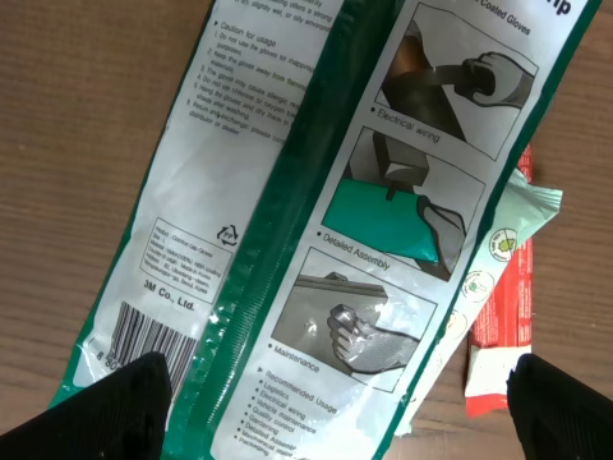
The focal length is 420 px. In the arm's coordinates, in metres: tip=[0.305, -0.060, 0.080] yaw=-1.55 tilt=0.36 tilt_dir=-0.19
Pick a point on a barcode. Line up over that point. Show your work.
Barcode: at (142, 336)
Spot straight below the gripper: (321, 306)
Error right in the picture: about -0.070 m
Error up in the picture: about -0.017 m
Picture right, in the arm's axes = (cos(yaw), sin(yaw)) = (cos(-1.55), sin(-1.55)) = (0.021, -1.000)
Picture up, in the arm's axes = (-sin(yaw), cos(yaw)) = (1.000, 0.021)
Move = error right * picture right + error up * picture up = -0.070 * (0.021, -1.000) + (-0.017) * (1.000, 0.021) = (-0.018, 0.070) m
New position = tip + move = (0.305, -0.060) + (-0.018, 0.070) = (0.287, 0.010) m
Distance to move = sqrt((-0.018)^2 + 0.070^2) = 0.072 m
Lined up already (within 0.02 m)? 0.072 >= 0.02, so no
